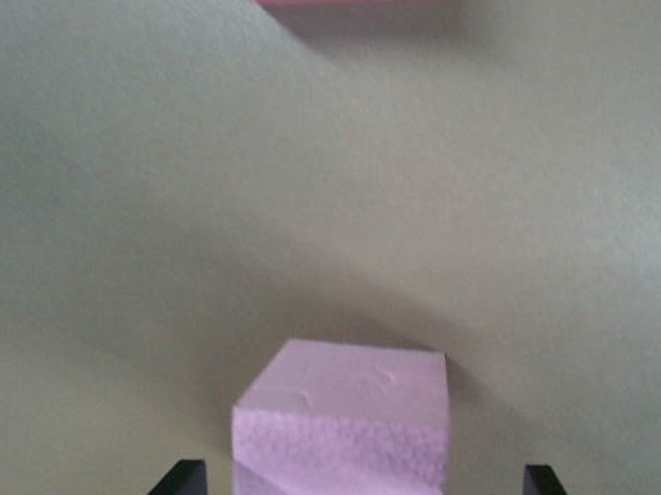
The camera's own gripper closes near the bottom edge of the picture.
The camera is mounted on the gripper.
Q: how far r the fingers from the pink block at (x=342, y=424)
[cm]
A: I'd put it at 3.3 centimetres.
